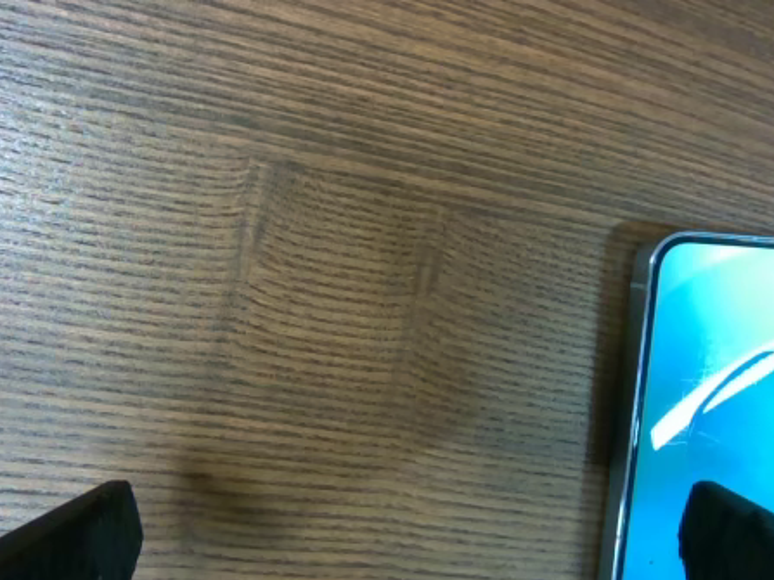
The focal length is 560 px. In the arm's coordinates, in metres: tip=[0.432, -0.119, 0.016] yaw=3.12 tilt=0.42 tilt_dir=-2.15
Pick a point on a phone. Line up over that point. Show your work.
Phone: at (764, 312)
Going straight down, the gripper lands at: (382, 456)
Gap right in the image ≈ 0.089 m
Gap up in the image ≈ 0.031 m
Image right, in the arm's axes = (cos(yaw), sin(yaw)) = (cos(3.12), sin(3.12)) = (-1.000, 0.022)
Image up, in the arm's axes = (-sin(yaw), cos(yaw)) = (-0.022, -1.000)
Move = gap right · image right + gap up · image up = 0.089 · (-1.000, 0.022) + 0.031 · (-0.022, -1.000) = (-0.090, -0.029) m
New position = tip + move = (0.432, -0.119) + (-0.090, -0.029) = (0.342, -0.148) m
Length of the move = √((-0.090)² + (-0.029)²) = 0.095 m
Lined up to begin with (within 0.02 m)? 0.095 ≥ 0.02, so no
